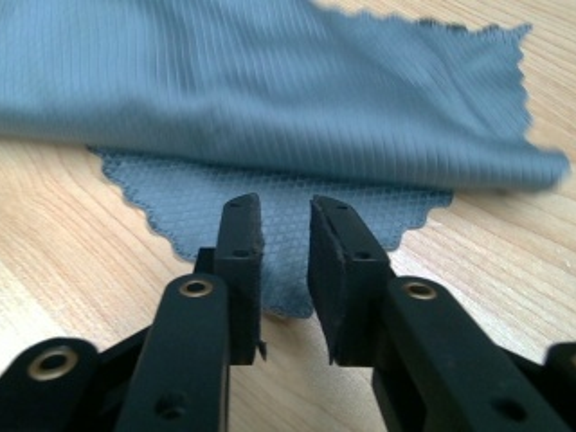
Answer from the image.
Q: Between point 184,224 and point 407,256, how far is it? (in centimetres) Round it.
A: around 8 cm
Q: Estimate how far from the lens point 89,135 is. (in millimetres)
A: around 137 mm
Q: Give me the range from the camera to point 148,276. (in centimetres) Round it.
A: around 12 cm
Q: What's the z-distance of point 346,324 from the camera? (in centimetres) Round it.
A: around 8 cm
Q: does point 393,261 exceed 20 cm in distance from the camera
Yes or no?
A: no
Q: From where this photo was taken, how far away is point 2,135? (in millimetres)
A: around 142 mm
